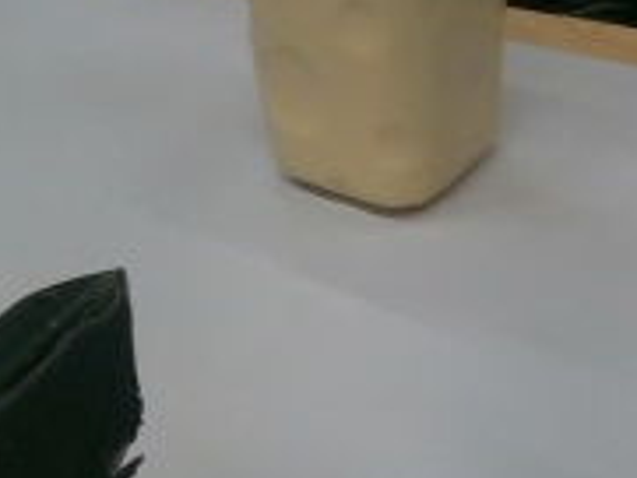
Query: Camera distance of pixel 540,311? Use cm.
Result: 25.8
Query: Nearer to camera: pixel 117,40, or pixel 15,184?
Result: pixel 15,184
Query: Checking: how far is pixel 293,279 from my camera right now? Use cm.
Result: 28.8
